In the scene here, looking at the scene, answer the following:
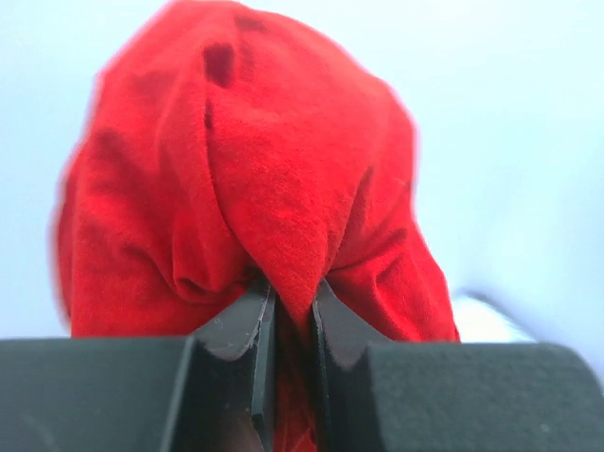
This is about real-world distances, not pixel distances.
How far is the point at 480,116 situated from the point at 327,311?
749 mm

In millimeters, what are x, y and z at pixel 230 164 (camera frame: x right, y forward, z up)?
(-19, 101, 17)

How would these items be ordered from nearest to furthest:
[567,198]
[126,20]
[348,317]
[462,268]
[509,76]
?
[348,317] → [126,20] → [509,76] → [567,198] → [462,268]

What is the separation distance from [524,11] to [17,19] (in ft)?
2.47

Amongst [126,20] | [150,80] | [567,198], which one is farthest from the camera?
[567,198]

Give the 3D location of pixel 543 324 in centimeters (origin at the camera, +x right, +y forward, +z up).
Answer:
(57.4, 88.7, -23.3)

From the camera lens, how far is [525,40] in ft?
2.21

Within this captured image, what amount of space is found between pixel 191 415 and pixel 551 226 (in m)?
0.97

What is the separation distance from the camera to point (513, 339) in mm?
897

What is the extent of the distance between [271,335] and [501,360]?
0.216 feet

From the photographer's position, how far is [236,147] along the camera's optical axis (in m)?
0.10

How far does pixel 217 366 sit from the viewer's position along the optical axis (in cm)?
4.4

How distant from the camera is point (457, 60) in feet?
2.15

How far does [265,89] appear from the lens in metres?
0.11

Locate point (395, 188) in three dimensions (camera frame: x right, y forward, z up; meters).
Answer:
(0.032, 0.127, 0.013)

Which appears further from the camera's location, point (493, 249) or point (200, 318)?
point (493, 249)

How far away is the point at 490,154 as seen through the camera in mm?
771

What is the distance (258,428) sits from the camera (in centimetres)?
7.1

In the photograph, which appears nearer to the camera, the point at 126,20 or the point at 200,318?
the point at 200,318

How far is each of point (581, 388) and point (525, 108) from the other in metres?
0.87

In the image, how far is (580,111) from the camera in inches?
28.99

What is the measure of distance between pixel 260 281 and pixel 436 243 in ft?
2.52

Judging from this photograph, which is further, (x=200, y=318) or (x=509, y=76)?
(x=509, y=76)
